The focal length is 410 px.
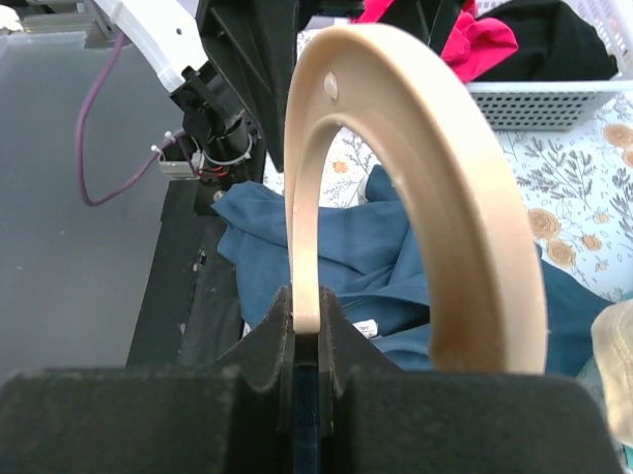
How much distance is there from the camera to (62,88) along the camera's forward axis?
66.4 cm

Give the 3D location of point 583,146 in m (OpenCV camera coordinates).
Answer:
(0.343, -0.116, 0.522)

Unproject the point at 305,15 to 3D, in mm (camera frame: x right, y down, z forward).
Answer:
(-6, -116, 214)

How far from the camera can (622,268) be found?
1.438 feet

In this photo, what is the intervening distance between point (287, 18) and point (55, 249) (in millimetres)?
483

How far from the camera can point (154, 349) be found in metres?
0.434

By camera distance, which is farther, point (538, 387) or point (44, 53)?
point (44, 53)

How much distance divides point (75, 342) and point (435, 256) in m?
0.485

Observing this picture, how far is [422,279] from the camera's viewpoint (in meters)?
0.387

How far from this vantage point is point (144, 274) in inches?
18.94

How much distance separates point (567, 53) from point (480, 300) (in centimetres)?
48.2

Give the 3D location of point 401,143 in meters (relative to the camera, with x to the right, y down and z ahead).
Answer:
(0.016, -0.017, 0.075)

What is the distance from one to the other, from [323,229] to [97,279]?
28.5cm

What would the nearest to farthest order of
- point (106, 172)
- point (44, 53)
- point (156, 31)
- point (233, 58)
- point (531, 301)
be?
point (531, 301)
point (233, 58)
point (156, 31)
point (106, 172)
point (44, 53)

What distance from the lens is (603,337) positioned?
9.42 inches

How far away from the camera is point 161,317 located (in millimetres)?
452

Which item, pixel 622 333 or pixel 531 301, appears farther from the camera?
pixel 622 333

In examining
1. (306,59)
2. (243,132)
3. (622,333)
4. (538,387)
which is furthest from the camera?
(243,132)

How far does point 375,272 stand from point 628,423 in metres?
0.223

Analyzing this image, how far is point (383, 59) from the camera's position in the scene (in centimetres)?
7.0

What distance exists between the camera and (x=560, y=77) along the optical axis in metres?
0.438

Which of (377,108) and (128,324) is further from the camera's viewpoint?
(128,324)
